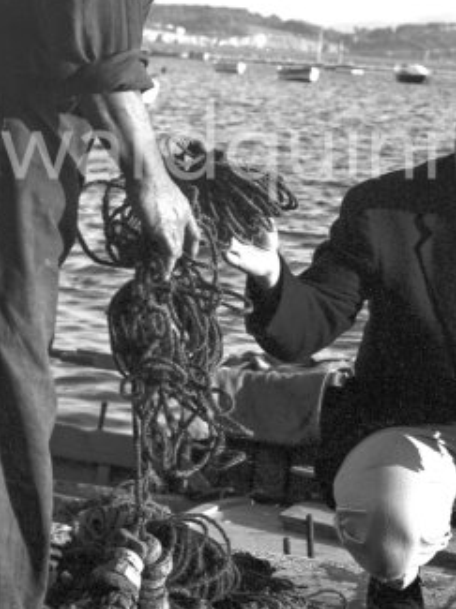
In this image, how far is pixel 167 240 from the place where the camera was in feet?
11.2

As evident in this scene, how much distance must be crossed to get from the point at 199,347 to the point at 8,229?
60cm

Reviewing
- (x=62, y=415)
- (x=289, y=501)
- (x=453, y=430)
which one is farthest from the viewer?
(x=62, y=415)

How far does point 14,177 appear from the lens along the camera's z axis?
332 centimetres

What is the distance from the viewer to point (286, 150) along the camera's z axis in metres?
61.0

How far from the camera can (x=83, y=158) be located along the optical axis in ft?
11.5

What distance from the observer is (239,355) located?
366 inches

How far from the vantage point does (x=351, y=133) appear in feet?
259

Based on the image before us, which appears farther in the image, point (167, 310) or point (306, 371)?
point (306, 371)

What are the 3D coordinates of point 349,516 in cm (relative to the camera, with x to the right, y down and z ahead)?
(36, 62, 476)

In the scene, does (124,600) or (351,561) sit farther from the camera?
(351,561)

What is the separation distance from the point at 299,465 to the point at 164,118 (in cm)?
6864

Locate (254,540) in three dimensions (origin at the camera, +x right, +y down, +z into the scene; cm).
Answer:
(11, 98, 678)

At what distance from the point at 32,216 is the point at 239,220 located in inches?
29.3

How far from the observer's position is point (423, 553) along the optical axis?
472cm

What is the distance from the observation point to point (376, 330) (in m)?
4.98

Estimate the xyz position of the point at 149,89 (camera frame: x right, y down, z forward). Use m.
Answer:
(-0.16, -0.43, 3.20)

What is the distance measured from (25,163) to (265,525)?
422 centimetres

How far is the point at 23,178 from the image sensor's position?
3321mm

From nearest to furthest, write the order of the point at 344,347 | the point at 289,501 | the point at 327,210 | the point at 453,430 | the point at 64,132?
the point at 64,132 < the point at 453,430 < the point at 289,501 < the point at 344,347 < the point at 327,210

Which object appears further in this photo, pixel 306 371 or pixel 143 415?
pixel 306 371

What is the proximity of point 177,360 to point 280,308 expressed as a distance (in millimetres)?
887

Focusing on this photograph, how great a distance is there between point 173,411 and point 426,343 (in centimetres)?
127
